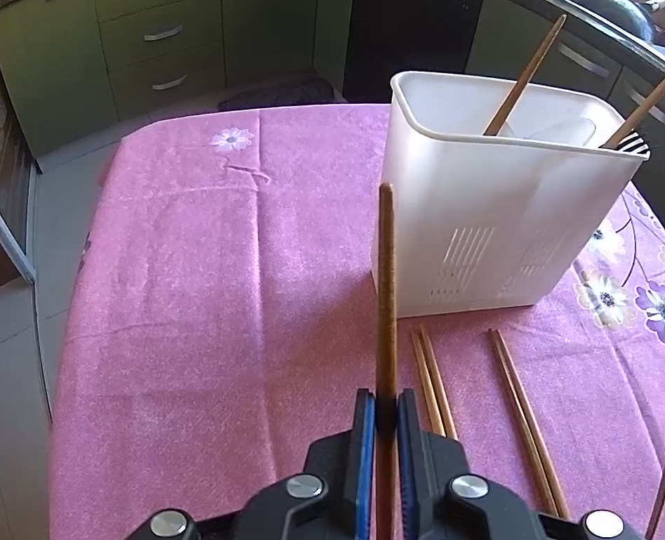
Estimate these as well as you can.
The white slotted utensil holder at x=493, y=201 — depth, in mm?
209 millimeters

The pink flowered tablecloth at x=217, y=285 — depth, in mm?
316 millimeters

The upright brown chopstick at x=387, y=285 — depth, in mm?
147 millimeters

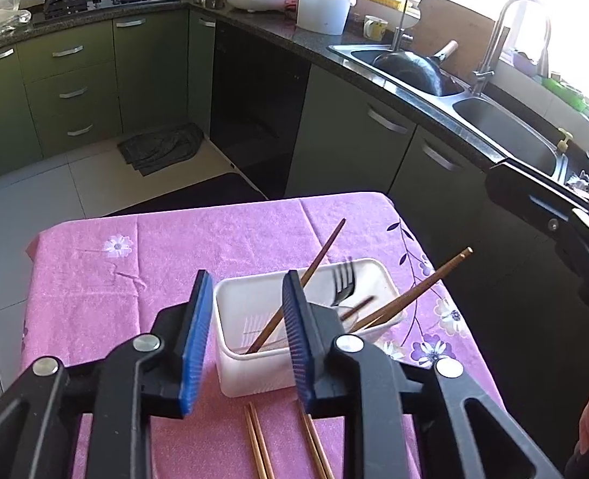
The pink tablecloth at x=120, y=278 — depth, in mm?
390 millimeters

The metal fork at x=342, y=282 — depth, in mm?
285 millimeters

The white plastic bin at x=249, y=364 — depth, in mm?
226 millimeters

